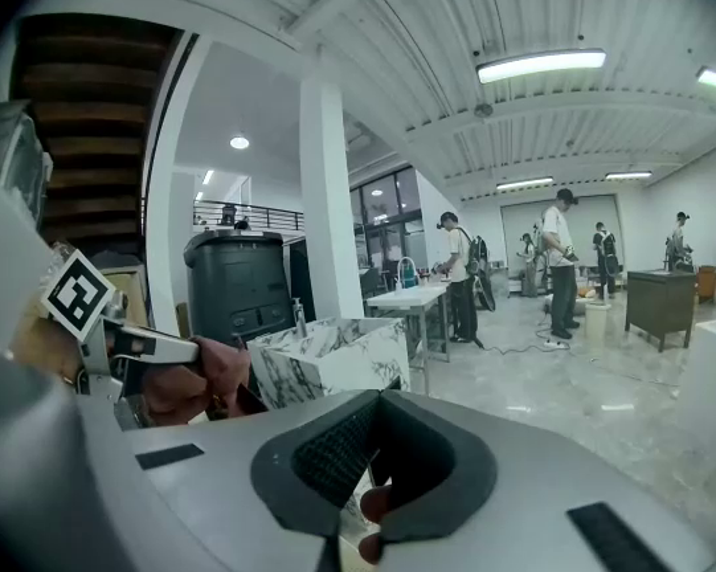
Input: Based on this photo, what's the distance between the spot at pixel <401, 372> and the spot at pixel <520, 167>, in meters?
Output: 4.46
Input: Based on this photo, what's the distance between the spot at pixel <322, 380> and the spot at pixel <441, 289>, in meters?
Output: 1.58
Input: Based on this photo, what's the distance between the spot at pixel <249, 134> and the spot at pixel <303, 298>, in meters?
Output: 4.42
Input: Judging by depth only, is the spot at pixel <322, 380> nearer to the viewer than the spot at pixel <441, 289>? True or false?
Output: true
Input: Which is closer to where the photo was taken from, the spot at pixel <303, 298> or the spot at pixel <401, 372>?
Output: spot at pixel <401, 372>
